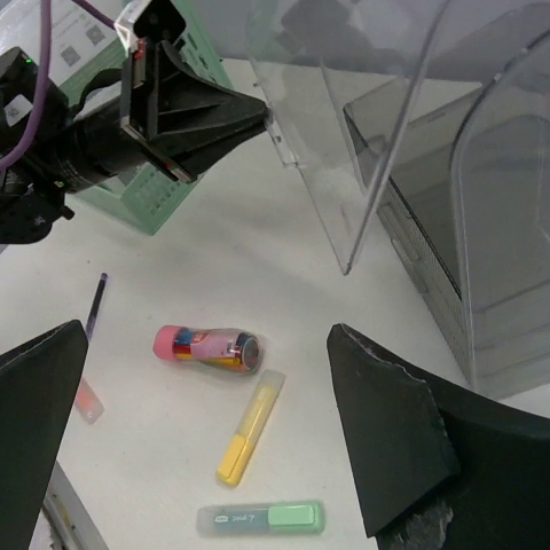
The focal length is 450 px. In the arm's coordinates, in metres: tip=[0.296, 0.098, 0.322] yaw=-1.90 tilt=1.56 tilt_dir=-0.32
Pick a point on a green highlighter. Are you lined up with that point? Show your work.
Green highlighter: at (277, 518)
Going straight down, the gripper lands at: (374, 513)
Offset right in the picture ≈ -0.079 m
Offset up in the picture ≈ 0.000 m
Picture right, in the arm's axes = (cos(yaw), sin(yaw)) = (cos(-1.90), sin(-1.90)) = (-0.323, -0.946)
Picture up, in the arm's axes = (-sin(yaw), cos(yaw)) = (0.946, -0.323)
Move = offset right · picture right + offset up · picture up = -0.079 · (-0.323, -0.946) + 0.000 · (0.946, -0.323) = (0.026, 0.075) m
New position = tip + move = (0.296, 0.098) + (0.026, 0.075) = (0.322, 0.173) m
Length of the move = √(0.026² + 0.075²) = 0.079 m
Lined up (within 0.02 m)? 0.079 ≥ 0.02, so no
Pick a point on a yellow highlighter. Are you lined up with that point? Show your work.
Yellow highlighter: at (232, 466)
Going straight down, the gripper lands at: (374, 513)
Offset right in the picture ≈ -0.121 m
Offset up in the picture ≈ 0.047 m
Picture right, in the arm's axes = (cos(yaw), sin(yaw)) = (cos(-1.90), sin(-1.90)) = (-0.323, -0.946)
Picture up, in the arm's axes = (-sin(yaw), cos(yaw)) = (0.946, -0.323)
Move = offset right · picture right + offset up · picture up = -0.121 · (-0.323, -0.946) + 0.047 · (0.946, -0.323) = (0.084, 0.099) m
New position = tip + move = (0.296, 0.098) + (0.084, 0.099) = (0.380, 0.197) m
Length of the move = √(0.084² + 0.099²) = 0.130 m
Lined up (within 0.02 m)? 0.130 ≥ 0.02, so no
